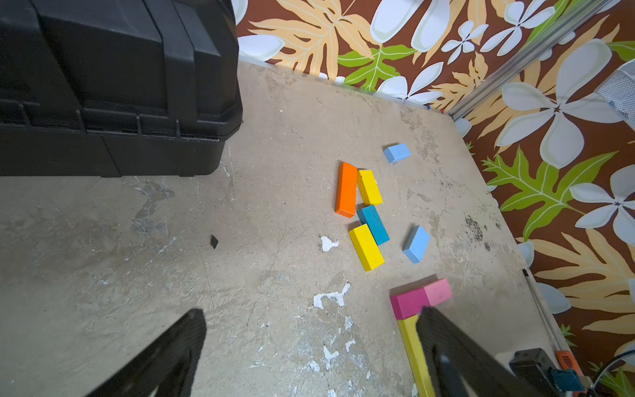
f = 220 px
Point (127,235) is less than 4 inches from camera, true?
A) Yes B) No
B
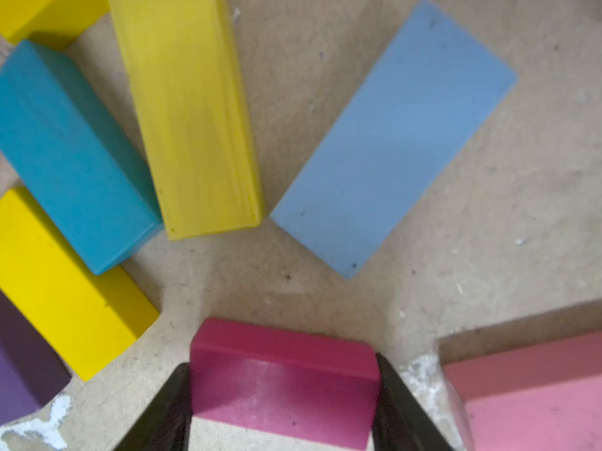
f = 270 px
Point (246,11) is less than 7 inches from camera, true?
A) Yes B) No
A
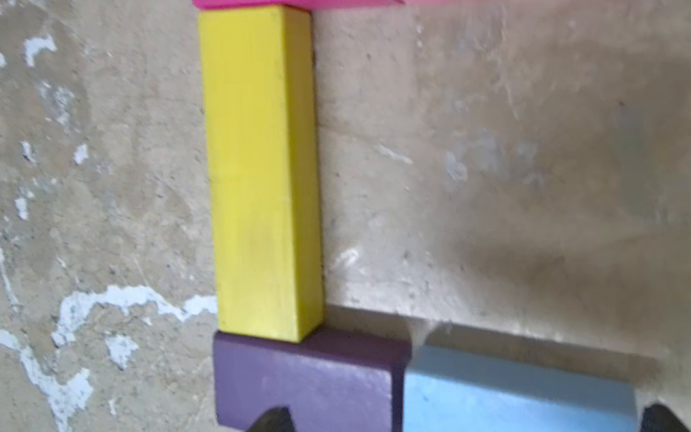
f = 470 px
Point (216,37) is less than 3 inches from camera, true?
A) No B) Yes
A
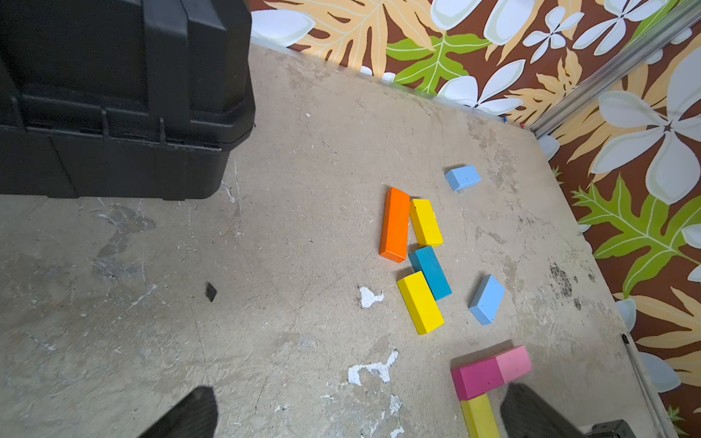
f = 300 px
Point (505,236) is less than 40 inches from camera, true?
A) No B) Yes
B
